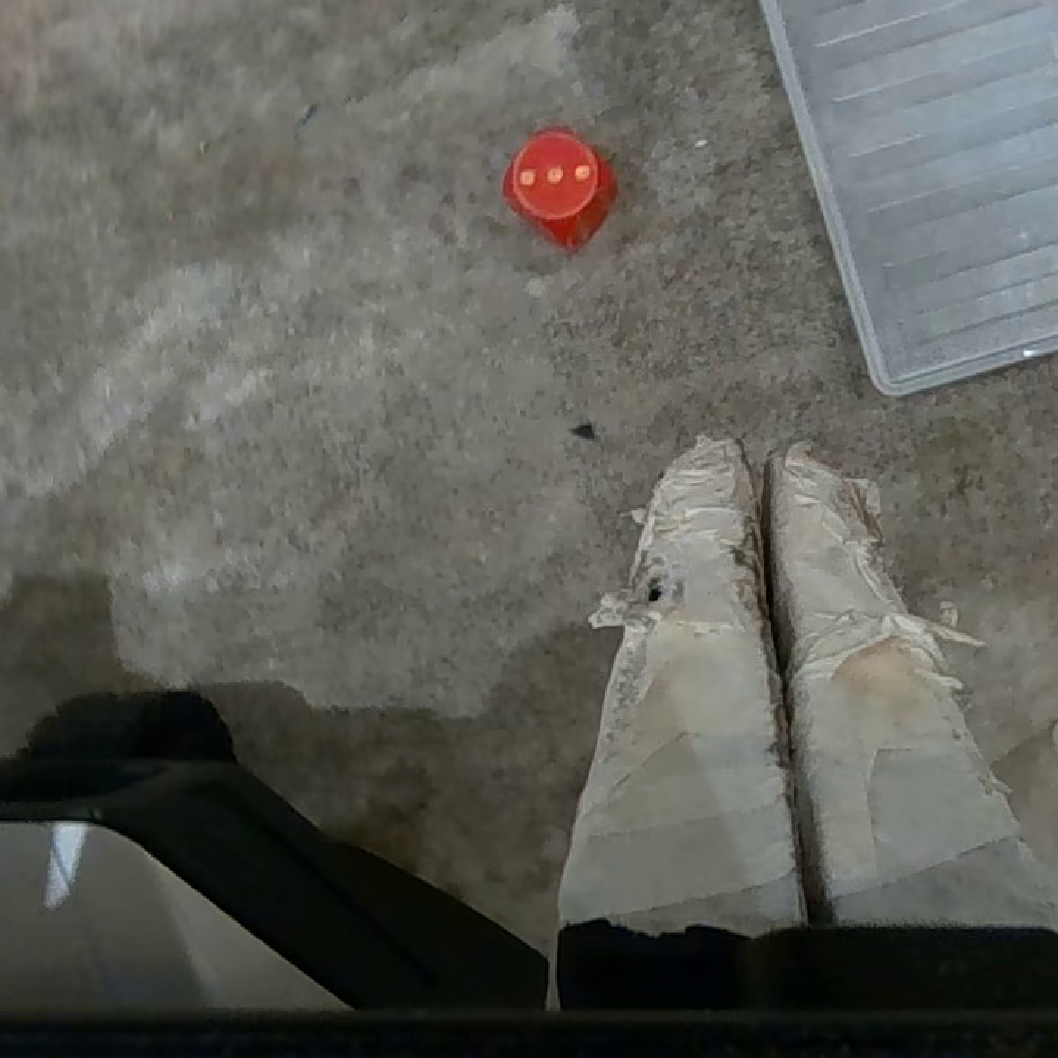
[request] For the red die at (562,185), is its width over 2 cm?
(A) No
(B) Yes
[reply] (B)
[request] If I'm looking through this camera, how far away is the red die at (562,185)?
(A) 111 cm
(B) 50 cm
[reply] (B)
